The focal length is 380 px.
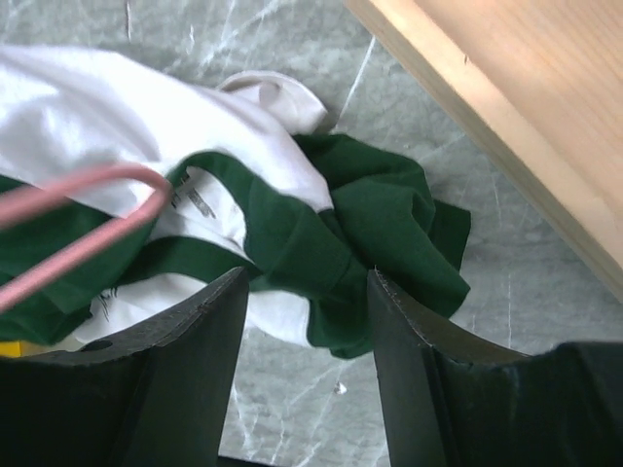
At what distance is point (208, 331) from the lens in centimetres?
9.9

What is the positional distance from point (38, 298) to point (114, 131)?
0.379ft

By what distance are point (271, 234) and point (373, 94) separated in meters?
0.138

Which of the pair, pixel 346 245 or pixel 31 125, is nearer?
pixel 346 245

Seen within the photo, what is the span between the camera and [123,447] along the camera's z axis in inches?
2.50

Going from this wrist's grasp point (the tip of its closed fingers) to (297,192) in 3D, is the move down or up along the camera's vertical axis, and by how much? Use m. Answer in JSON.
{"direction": "up", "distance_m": 0.037}

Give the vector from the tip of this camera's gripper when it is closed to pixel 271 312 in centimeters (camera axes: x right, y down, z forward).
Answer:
(-2.2, 2.7, 6.7)

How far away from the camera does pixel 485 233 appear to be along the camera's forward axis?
9.93 inches

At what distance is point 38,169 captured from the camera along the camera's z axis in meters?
0.205

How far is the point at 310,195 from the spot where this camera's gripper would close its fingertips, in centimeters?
4.4

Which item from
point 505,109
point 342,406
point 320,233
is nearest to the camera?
point 320,233

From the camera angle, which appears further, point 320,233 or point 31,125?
point 31,125

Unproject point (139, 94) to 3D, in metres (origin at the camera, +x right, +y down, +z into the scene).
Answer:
(-0.113, -0.087, 0.240)

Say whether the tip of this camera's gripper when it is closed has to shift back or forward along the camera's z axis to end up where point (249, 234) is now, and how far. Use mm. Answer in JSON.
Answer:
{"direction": "forward", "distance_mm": 44}

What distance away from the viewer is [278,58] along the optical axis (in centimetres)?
26.9

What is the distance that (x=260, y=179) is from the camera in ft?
0.613

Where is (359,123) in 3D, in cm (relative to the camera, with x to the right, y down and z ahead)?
(2.8, -7.4, 26.2)

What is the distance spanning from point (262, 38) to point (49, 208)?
176 mm

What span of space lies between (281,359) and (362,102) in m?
0.197

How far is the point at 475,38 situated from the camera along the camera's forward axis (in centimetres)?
23.8

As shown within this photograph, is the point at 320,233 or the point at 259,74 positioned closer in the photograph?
the point at 320,233

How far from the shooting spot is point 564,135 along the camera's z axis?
0.764 feet

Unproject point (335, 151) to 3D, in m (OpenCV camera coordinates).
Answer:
(0.010, -0.050, 0.237)

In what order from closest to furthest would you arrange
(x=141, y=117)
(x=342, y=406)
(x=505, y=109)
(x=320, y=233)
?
(x=320, y=233)
(x=505, y=109)
(x=141, y=117)
(x=342, y=406)

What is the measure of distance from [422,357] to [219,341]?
0.062 meters

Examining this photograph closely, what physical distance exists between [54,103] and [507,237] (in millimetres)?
290

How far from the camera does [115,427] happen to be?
0.060m
